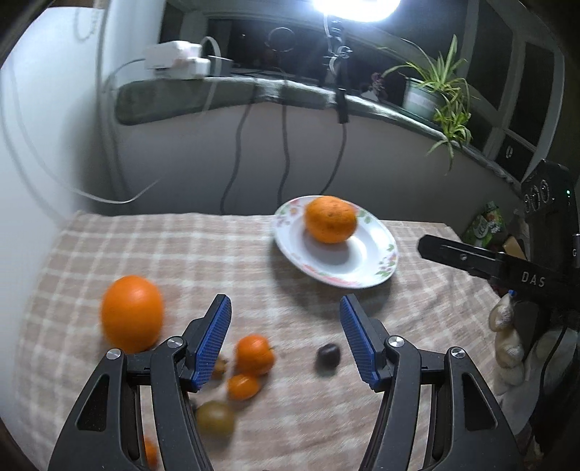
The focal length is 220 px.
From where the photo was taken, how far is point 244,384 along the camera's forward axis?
152 mm

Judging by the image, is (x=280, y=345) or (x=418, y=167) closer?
(x=280, y=345)

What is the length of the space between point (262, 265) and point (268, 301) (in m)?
0.052

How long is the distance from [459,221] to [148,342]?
0.924 metres

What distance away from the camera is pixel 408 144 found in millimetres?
427

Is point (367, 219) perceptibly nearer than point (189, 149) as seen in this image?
Yes

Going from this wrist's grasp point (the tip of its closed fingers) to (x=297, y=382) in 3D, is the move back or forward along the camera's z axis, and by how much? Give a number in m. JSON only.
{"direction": "forward", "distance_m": 0.045}

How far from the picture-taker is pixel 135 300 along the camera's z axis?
0.151 meters

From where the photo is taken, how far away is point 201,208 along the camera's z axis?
476mm

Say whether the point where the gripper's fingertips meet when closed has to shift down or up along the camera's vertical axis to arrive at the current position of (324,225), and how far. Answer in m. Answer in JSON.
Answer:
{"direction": "up", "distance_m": 0.054}

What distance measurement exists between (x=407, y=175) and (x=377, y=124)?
172mm

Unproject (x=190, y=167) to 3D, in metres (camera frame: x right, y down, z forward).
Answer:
(-0.193, -0.149, 0.406)

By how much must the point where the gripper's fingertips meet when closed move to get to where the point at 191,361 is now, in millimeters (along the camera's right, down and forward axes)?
(-33, 8, -65)

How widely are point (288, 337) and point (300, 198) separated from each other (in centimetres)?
20.7

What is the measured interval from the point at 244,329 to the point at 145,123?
0.402 metres

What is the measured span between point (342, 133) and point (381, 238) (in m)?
0.230

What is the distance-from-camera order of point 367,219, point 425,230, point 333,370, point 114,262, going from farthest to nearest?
point 425,230 → point 367,219 → point 114,262 → point 333,370

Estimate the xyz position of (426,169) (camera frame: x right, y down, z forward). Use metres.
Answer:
(0.367, -0.188, 0.478)

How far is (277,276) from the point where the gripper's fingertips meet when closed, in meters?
0.135

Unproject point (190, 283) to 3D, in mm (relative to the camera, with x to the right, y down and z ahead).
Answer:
(-109, 48, 234)

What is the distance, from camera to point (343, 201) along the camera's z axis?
0.969 feet

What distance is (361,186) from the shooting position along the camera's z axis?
498 millimetres

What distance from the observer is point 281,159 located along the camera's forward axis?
42.3cm

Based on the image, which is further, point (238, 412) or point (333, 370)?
point (333, 370)

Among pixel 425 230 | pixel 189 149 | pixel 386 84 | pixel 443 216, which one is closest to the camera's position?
pixel 189 149

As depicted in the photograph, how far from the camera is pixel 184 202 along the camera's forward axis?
0.459 m

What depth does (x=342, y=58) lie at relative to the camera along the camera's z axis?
339 mm
